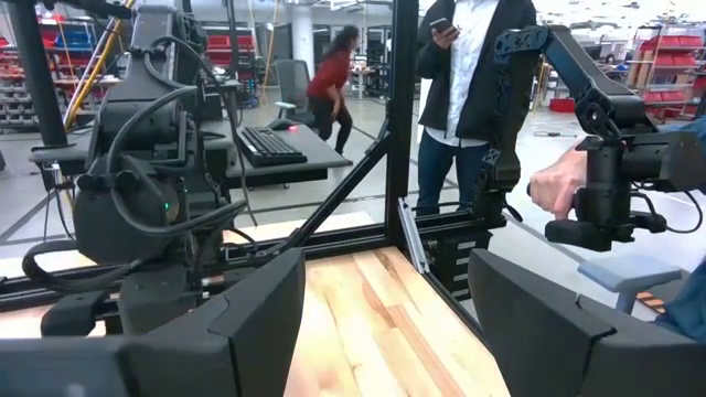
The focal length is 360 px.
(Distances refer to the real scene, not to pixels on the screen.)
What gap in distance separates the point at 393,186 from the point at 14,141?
4.820 meters

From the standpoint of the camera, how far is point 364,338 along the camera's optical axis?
516 millimetres

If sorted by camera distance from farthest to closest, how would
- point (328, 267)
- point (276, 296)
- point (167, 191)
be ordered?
point (328, 267)
point (167, 191)
point (276, 296)

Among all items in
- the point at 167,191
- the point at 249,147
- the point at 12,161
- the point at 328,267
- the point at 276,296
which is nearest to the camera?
the point at 276,296

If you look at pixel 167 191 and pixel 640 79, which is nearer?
pixel 167 191

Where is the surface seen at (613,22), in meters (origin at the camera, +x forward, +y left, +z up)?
(4.034, -2.945, 2.052)

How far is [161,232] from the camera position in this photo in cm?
26.0

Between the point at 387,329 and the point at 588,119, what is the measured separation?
16.14 inches

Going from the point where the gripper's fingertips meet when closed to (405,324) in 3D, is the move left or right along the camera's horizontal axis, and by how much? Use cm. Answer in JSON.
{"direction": "right", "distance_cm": 6.5}

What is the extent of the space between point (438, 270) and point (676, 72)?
5129 millimetres

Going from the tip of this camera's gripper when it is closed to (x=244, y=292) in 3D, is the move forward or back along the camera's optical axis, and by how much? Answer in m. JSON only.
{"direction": "back", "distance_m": 0.034}

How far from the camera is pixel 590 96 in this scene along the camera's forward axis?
1.596ft

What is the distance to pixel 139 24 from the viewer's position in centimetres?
40.9

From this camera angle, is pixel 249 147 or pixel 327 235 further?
pixel 249 147

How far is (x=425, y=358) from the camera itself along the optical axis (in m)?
0.482

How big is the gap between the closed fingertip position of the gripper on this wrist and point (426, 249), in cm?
70.7

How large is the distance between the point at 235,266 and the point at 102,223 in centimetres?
42.0

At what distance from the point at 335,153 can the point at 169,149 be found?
2.759ft

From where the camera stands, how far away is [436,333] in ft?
1.725

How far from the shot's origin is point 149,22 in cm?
41.6

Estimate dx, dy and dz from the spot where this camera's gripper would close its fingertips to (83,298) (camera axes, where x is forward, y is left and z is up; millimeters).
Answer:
(240, 280, -76)

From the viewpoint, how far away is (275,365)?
3.08 inches

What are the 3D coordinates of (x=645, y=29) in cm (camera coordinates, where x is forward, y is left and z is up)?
(403.1, -330.5, 197.3)

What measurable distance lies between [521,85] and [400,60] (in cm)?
26.4

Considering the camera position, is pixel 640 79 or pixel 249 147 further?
pixel 640 79

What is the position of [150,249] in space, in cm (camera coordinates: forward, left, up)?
(26.9, 15.6, -3.6)

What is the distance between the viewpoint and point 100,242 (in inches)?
10.02
